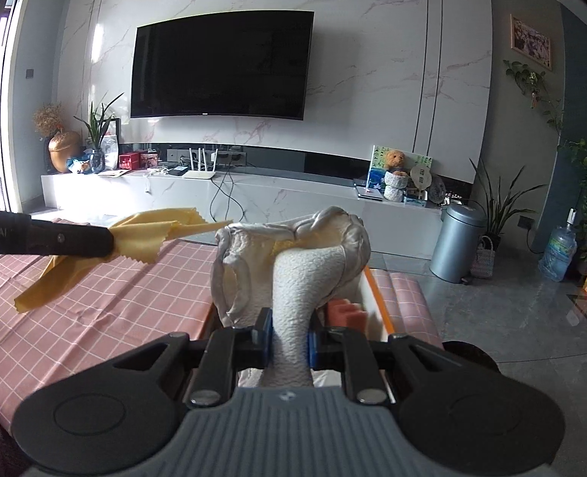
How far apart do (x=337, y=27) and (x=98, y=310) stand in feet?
5.846

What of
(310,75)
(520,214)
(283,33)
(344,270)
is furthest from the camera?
(520,214)

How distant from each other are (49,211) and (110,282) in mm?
2127

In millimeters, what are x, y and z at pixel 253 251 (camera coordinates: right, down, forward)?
(-20, 7, 143)

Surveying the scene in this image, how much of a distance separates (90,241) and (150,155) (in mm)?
2035

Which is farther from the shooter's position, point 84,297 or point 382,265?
point 382,265

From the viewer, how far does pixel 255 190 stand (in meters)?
1.571

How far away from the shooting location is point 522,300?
48.88 inches

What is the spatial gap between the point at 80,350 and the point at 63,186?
215.0cm

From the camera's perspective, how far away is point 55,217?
1.647m

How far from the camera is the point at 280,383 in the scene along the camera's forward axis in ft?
0.310

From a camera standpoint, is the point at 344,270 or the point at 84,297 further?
the point at 84,297

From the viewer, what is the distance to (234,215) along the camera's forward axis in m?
1.652

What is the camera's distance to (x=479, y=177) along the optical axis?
61.86 inches

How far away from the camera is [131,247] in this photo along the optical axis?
0.471ft

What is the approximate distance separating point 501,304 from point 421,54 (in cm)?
152.2

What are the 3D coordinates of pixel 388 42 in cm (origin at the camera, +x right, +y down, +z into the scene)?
(56.9, -117.9, 133.5)

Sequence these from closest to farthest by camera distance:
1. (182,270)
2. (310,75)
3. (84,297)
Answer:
1. (84,297)
2. (182,270)
3. (310,75)

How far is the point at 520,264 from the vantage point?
1.659 meters

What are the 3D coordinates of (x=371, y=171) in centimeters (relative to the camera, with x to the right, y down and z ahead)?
(48.0, -41.5, 167.8)

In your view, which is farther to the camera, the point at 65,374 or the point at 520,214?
the point at 520,214

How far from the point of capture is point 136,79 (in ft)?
4.865

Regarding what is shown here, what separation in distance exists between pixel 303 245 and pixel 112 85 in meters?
2.311
